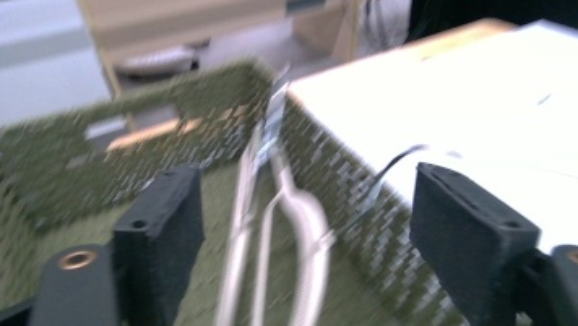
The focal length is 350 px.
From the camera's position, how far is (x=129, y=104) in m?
0.315

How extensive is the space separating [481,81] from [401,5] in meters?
1.880

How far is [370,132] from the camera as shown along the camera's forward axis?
0.454 meters

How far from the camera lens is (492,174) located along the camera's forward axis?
0.390 m

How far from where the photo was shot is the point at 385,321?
0.264m

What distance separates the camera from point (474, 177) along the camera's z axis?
1.273 feet

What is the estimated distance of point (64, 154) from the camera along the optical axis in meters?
0.308

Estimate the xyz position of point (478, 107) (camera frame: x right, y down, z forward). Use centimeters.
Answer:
(25.4, -7.4, 48.7)

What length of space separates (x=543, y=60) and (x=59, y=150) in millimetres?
689

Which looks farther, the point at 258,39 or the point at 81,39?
the point at 258,39

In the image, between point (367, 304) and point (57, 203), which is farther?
point (57, 203)

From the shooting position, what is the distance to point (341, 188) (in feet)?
0.888

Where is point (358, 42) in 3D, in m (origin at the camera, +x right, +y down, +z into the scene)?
(0.362, -0.634, 1.885)

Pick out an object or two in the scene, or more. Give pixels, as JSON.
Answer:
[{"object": "hanger", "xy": [309, 240]}]

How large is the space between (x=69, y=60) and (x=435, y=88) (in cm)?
122.1

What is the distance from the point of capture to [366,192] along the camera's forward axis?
24.0cm

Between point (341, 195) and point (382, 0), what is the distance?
83.86 inches

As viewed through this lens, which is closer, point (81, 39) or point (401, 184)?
point (401, 184)
